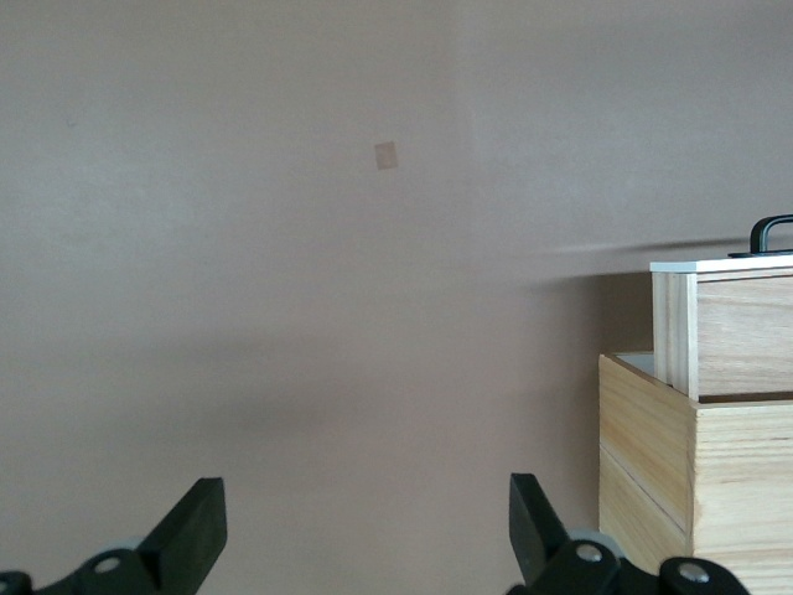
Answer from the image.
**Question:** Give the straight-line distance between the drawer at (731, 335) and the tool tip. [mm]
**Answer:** Roughly 401 mm.

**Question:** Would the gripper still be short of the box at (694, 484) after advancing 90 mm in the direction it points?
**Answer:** Yes.

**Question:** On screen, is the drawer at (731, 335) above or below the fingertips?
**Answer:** Above.

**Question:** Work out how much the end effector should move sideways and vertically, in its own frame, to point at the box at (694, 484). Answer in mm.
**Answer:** Right: 250 mm, then down: 105 mm.

